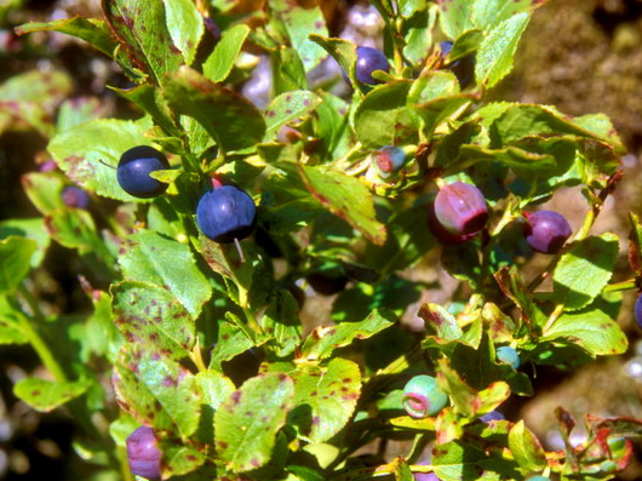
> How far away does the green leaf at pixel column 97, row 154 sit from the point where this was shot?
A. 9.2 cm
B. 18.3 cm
B. 18.3 cm
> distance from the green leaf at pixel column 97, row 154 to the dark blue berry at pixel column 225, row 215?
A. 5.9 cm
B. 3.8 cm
B. 3.8 cm
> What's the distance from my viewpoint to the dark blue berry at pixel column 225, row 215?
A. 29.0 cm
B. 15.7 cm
B. 15.7 cm
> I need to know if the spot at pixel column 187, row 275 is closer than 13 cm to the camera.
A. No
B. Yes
A. No
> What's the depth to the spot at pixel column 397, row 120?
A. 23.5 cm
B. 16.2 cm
B. 16.2 cm
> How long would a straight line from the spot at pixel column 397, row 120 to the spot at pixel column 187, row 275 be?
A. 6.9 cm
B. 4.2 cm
B. 4.2 cm
